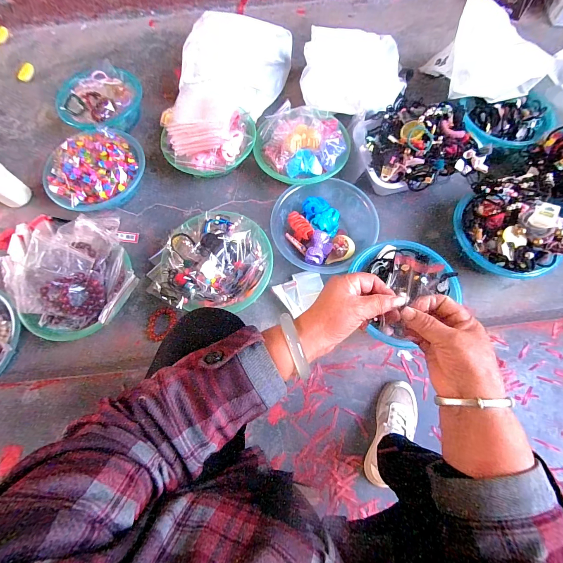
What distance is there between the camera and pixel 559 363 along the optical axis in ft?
2.585

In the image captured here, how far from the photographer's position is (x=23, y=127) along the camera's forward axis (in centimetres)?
86.8

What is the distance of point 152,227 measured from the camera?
2.419ft

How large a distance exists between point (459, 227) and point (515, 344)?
43.3cm

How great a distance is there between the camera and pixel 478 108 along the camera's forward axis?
29.26 inches

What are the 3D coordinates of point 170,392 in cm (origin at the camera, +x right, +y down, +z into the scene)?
(-11.3, 11.3, 29.1)

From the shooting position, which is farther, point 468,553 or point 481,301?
point 481,301

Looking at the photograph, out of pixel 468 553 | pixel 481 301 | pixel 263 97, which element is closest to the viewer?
pixel 468 553

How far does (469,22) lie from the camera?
27.38 inches

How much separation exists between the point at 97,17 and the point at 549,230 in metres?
1.479

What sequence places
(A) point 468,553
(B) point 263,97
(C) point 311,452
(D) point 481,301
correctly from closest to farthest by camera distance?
1. (A) point 468,553
2. (D) point 481,301
3. (C) point 311,452
4. (B) point 263,97

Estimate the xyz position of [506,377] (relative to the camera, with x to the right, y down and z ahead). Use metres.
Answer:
(0.614, 0.261, 0.781)

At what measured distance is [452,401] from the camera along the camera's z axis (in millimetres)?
274

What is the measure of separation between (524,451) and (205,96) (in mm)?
894

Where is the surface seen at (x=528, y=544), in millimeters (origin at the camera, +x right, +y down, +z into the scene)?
(190, 202, 220)

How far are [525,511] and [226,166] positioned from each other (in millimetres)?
733

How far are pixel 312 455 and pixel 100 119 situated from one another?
1.020 m

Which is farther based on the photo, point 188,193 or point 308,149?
point 188,193

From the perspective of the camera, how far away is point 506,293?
2.184ft

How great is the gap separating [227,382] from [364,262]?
426mm

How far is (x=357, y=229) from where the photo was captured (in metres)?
0.709

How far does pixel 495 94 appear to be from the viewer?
73.8 centimetres
